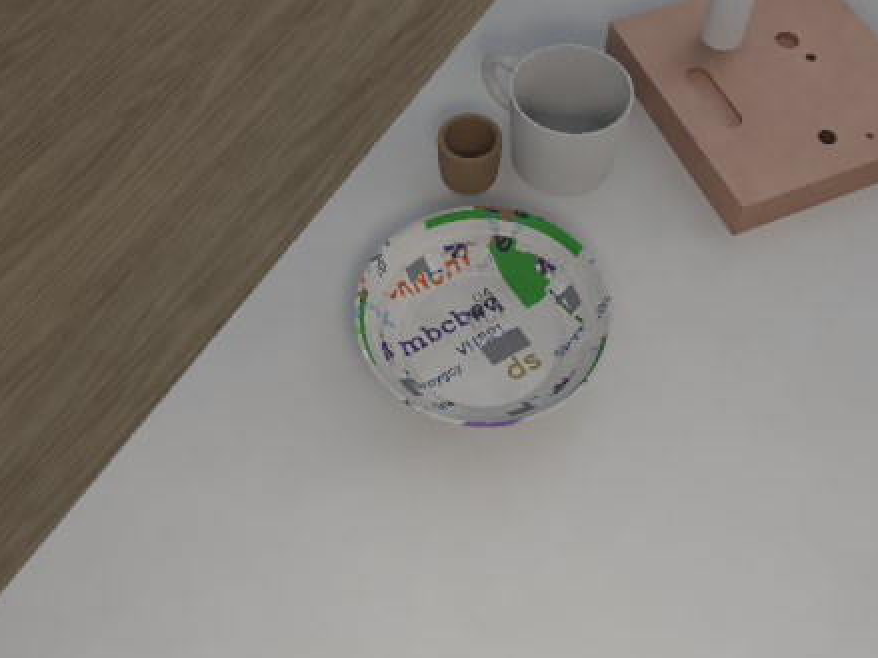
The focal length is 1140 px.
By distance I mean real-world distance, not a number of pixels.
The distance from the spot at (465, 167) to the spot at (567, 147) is 7 centimeters.
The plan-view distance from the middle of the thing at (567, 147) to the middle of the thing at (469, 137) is 7 centimeters.
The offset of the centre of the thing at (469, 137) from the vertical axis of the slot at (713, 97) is 18 centimeters.
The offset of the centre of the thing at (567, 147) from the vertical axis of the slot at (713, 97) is 11 centimeters.
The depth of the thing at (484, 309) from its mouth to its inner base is 4 centimeters.
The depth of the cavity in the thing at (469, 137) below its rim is 3 centimeters.
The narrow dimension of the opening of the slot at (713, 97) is 2 centimeters.
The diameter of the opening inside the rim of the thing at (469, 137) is 4 centimeters.
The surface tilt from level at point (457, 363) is 0 deg.
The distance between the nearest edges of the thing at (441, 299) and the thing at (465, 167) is 4 centimeters.
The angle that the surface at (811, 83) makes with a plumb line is 90 deg.
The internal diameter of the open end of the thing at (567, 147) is 8 centimeters.
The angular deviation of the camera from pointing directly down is 31 deg.
